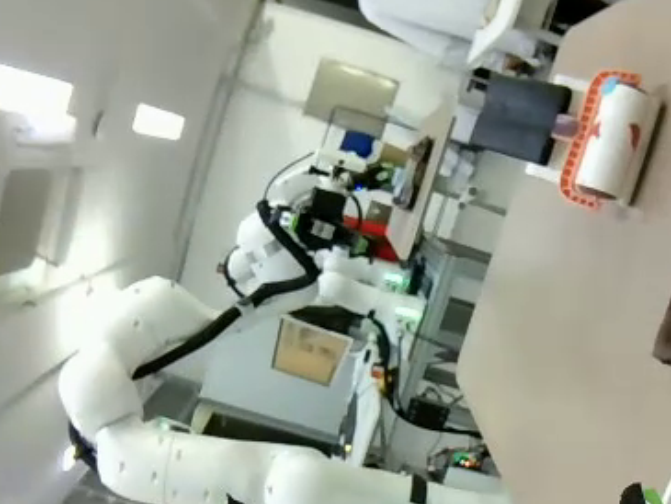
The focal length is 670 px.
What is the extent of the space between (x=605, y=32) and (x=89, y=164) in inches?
125.93

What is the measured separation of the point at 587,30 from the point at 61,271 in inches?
127.08

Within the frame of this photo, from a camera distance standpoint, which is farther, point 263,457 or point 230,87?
point 230,87

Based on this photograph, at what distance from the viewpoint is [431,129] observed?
2416mm

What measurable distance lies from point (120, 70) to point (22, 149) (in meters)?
0.973

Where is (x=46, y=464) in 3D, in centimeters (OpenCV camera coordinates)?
(-181.6, 126.5, 376.8)

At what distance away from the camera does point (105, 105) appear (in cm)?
349.7

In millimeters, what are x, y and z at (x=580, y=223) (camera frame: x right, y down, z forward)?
(271, -35, 717)

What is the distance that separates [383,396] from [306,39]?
4.228m

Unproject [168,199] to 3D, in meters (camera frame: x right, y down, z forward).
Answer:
(-1.302, -0.415, 5.121)

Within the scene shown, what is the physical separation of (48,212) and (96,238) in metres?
0.767

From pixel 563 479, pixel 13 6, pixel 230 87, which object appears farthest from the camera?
pixel 230 87

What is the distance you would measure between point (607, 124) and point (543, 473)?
0.337 metres

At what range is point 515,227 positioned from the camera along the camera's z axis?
0.984 m

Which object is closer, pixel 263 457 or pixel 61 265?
pixel 263 457

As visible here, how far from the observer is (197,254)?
5.965m

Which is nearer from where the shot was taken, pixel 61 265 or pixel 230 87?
pixel 61 265

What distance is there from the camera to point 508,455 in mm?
718

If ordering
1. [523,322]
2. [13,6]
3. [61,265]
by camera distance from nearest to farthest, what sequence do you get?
[523,322]
[13,6]
[61,265]

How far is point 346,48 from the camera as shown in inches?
232.19

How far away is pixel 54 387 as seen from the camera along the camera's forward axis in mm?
3704

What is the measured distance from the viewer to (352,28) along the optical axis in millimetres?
5873

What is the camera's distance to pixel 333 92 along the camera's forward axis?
5.981 meters
